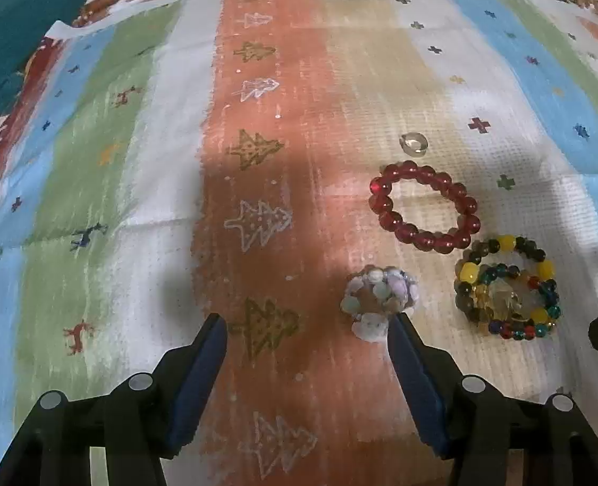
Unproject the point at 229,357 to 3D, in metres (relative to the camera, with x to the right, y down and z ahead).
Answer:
(-0.040, 0.066, 0.178)

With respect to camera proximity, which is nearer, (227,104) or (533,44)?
(227,104)

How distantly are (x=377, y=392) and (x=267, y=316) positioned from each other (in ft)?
0.254

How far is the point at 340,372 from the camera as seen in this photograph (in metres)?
0.172

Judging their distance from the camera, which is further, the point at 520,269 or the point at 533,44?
the point at 533,44

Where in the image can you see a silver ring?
(413, 143)

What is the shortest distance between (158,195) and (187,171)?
29mm

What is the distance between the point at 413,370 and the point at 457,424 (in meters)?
0.026

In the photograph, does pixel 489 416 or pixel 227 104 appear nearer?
pixel 489 416

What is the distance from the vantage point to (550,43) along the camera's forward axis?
29.9 cm

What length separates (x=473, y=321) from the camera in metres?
0.179

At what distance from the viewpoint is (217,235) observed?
211 mm

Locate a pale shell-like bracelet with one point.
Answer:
(378,298)

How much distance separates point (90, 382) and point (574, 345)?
1.106 feet

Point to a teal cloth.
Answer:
(24,22)

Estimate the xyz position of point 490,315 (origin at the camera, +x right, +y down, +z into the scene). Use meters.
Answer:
(0.117, 0.045, 0.172)

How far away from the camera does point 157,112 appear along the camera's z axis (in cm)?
26.6

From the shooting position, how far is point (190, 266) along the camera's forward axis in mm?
203

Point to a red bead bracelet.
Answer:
(431,239)

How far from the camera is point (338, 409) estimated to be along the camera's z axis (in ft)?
0.536

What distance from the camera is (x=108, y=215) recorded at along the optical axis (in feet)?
0.742
